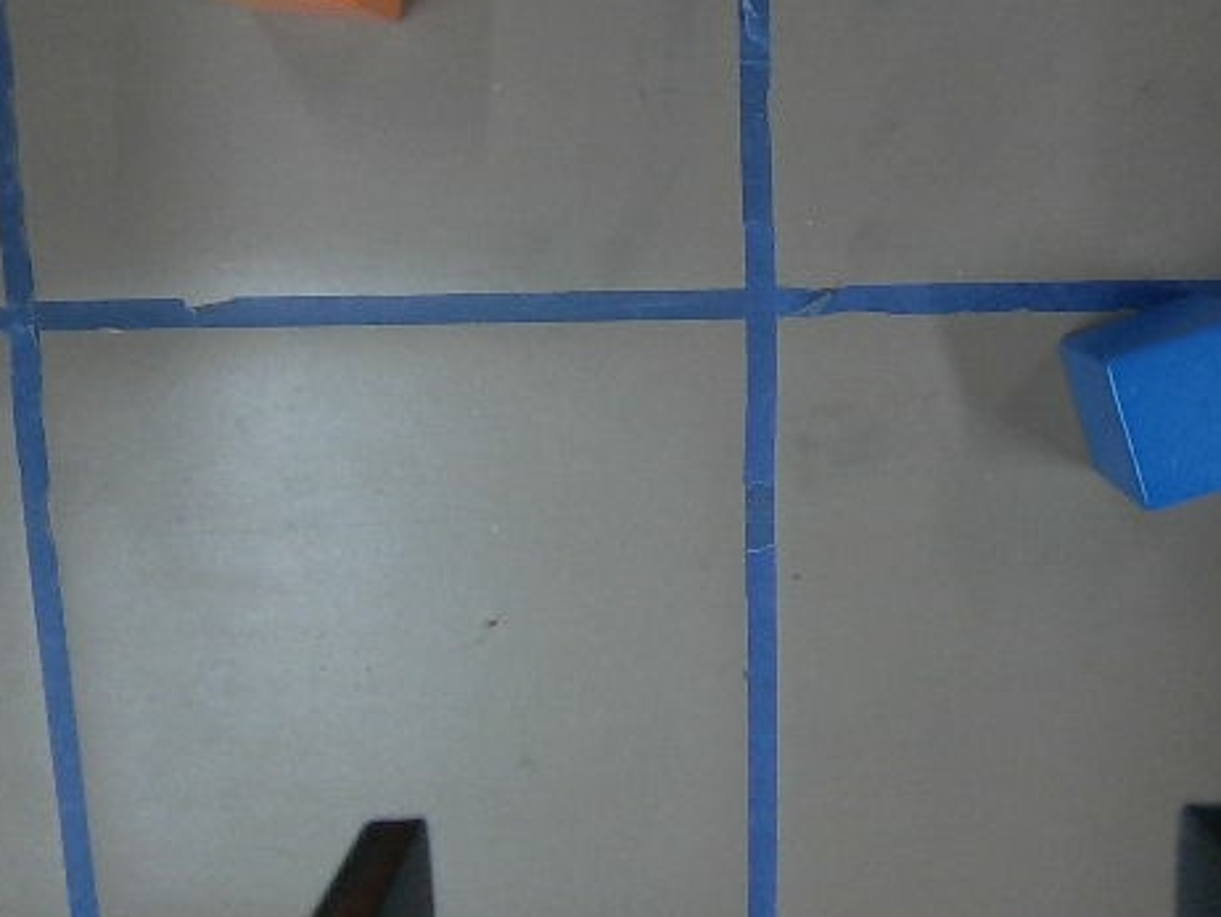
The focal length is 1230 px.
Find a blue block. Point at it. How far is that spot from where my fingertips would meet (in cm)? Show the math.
Where the fingertips would meet: pixel (796, 839), depth ≈ 16.0 cm
Blue block: pixel (1180, 389), depth ≈ 35.5 cm
Ahead = object depth - fingertip depth = 35.5 - 16.0 = 19.5 cm
Right of the fingertips ≈ 12.5 cm
Down from the fingertips ≈ -6.0 cm
Total distance = sqrt(ahead^2 + right^2 + down^2) = sqrt(19.5^2 + 12.5^2 + (-6.0)^2) = 23.9 cm
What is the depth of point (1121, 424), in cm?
35.9
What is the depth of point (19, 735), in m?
0.432
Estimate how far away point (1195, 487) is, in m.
0.360
